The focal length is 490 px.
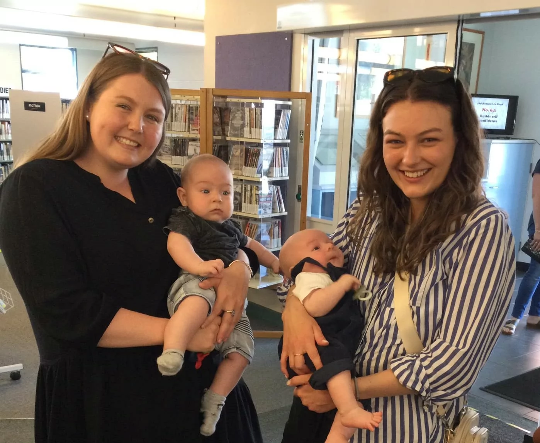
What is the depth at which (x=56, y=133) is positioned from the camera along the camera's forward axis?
1415 mm

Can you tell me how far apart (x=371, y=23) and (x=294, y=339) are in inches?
139

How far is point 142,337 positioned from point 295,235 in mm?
606

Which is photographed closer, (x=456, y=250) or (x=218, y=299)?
(x=456, y=250)

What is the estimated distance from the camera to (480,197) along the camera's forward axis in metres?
1.28

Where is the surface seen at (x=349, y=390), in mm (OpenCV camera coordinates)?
(208, 441, 1273)

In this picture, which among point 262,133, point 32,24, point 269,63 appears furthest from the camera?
point 32,24

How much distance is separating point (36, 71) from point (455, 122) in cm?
1178

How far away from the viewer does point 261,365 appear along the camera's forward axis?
4145mm

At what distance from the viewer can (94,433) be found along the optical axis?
4.45 ft

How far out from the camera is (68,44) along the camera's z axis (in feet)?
36.3

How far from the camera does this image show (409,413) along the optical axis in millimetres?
1299

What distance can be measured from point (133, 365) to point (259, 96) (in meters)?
3.13

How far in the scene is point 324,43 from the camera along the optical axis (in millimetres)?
4840

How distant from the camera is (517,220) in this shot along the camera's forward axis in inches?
273

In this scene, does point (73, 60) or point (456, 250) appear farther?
point (73, 60)

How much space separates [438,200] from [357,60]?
11.8 ft

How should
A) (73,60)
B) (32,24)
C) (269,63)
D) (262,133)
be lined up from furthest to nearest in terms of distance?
(73,60) → (32,24) → (269,63) → (262,133)

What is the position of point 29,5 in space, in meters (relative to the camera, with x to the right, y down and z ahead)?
(-3.66, -3.28, 7.44)

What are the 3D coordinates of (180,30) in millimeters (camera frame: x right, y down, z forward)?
(-1585, -3393, 8672)

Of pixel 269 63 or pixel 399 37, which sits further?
pixel 269 63

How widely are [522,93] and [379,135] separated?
21.2 ft

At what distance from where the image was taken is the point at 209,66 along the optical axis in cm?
580
